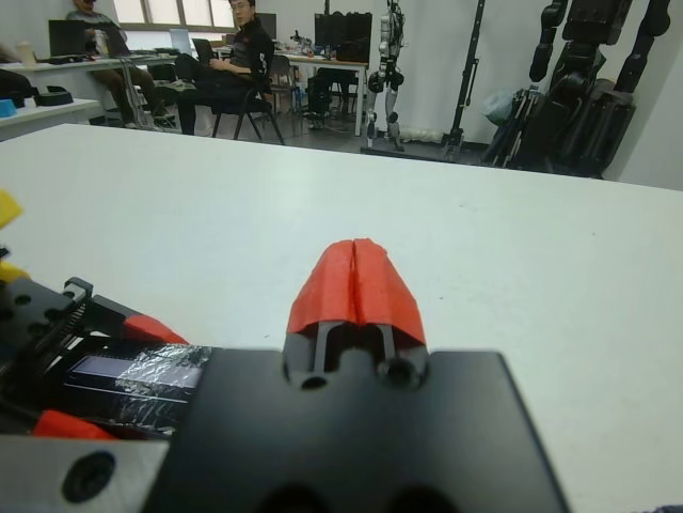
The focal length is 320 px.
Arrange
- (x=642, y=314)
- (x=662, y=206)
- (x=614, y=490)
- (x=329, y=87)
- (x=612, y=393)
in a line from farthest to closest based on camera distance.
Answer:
(x=329, y=87) > (x=662, y=206) > (x=642, y=314) > (x=612, y=393) > (x=614, y=490)

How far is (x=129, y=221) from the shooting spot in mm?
353

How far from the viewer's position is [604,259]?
32.4 centimetres

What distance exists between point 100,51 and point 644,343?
3.473 meters

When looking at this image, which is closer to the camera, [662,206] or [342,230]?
[342,230]

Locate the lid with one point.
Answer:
(138, 372)

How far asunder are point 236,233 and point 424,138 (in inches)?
120.11

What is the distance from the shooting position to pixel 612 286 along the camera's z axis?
287mm

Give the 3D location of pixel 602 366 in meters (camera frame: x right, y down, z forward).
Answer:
(0.169, 0.060, 0.213)

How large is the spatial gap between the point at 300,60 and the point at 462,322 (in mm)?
3193

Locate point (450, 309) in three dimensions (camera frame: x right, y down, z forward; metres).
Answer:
(0.079, 0.026, 0.254)

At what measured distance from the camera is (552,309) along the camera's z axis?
0.259 metres

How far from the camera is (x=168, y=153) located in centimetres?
56.1

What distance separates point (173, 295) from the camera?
25.7 cm

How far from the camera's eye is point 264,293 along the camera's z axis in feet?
0.865

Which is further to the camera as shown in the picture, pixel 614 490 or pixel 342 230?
pixel 342 230

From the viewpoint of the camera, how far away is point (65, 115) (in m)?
1.431

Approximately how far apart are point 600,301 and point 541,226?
0.453ft
